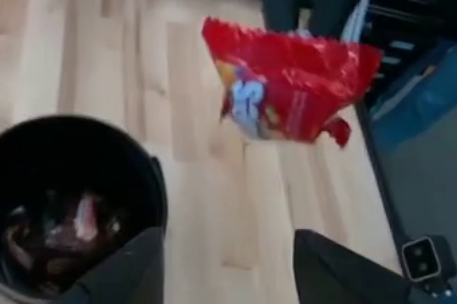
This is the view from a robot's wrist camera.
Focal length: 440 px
What move in the gripper's own frame would carry the fingertips to the pack at pixel <287, 86>?
A. 1 inch right, 1 inch up, 2 inches forward
B. 1 inch left, 1 inch down, 2 inches forward
C. 1 inch left, 1 inch up, 2 inches forward
D. 1 inch right, 1 inch down, 2 inches forward
=> A.
